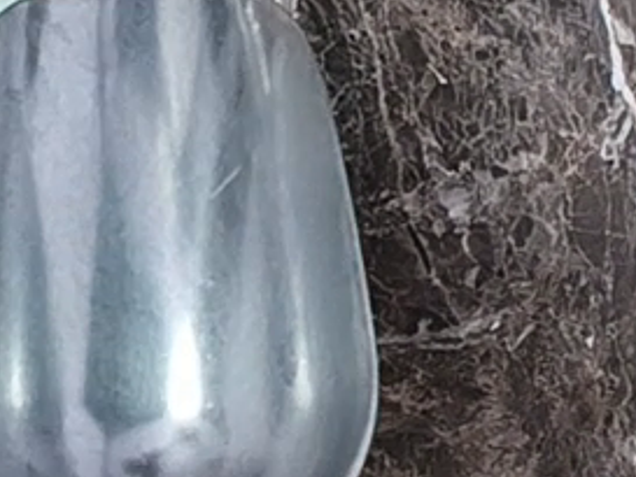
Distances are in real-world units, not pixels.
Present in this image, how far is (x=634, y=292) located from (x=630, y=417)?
0.049m

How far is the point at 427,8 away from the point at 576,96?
6.5 centimetres

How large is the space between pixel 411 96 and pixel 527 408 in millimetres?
114

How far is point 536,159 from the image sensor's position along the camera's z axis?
260 millimetres

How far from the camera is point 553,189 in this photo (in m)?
0.263

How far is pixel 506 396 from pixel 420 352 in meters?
0.040

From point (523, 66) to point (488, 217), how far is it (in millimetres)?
51

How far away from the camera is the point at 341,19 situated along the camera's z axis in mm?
227

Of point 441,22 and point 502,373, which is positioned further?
point 502,373

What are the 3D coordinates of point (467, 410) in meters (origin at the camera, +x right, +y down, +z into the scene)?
(0.050, 0.056, 0.258)

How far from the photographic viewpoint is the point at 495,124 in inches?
9.90

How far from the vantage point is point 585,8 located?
26.4cm

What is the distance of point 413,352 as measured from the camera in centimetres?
24.7

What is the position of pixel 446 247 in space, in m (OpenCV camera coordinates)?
(0.040, 0.003, 0.248)

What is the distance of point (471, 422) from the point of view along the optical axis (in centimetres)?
25.9

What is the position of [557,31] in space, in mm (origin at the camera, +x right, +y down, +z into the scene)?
(84, -69, 260)

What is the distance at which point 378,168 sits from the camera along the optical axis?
0.774 feet

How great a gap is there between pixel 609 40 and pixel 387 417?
151 millimetres

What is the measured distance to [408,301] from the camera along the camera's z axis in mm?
244
